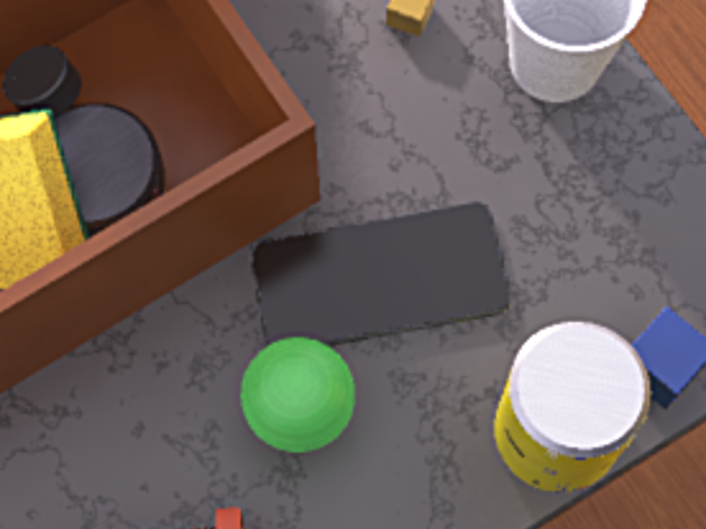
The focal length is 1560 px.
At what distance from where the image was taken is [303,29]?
102.8cm

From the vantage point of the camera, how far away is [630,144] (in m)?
1.00

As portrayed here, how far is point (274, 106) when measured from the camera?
2.935 ft

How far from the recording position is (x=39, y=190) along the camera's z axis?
895 mm

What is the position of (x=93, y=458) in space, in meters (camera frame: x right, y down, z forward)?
(-0.157, 0.117, 0.937)

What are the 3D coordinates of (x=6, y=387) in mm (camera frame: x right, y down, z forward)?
(-212, 75, 946)

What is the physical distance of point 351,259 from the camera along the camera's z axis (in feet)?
3.18

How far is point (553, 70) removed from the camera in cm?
95.0

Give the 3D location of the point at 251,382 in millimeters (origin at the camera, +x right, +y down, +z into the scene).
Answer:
(-58, 68, 896)

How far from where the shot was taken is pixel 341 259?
0.97m

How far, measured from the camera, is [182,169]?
994mm

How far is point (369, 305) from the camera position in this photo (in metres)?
0.96
